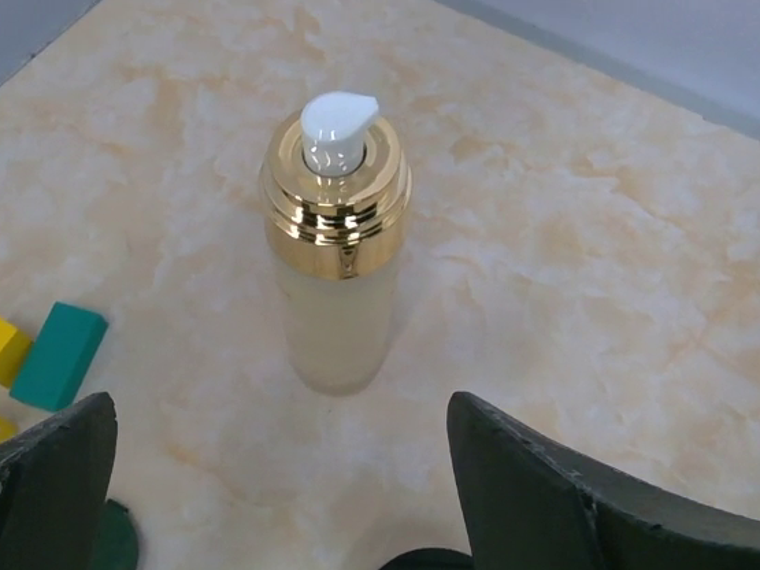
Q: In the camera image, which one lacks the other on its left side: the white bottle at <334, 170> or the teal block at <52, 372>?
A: the teal block
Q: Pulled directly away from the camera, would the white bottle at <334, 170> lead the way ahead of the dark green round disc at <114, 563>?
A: no
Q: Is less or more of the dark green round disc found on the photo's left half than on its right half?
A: more
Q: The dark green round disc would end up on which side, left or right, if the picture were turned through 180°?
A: right
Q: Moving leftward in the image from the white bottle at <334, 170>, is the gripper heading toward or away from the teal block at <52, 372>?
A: toward
